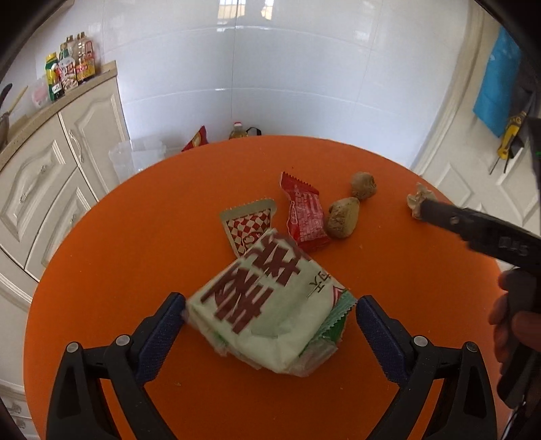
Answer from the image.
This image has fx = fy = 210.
distance from the surface at <374, 134> to the surface at <219, 165> is roughly 120.8 centimeters
The depth of the surface at <374, 134> is 110.2 centimeters.
The surface at <273, 74> sits 79.5 centimeters from the camera.
From the surface at <128, 244> to the surface at <164, 226> it is 4.5 centimeters.
The z-distance from the camera to the surface at <272, 106> is 93.7 centimeters.
Out of the surface at <116, 314> and the surface at <164, 226>, the one further from the camera is the surface at <164, 226>.
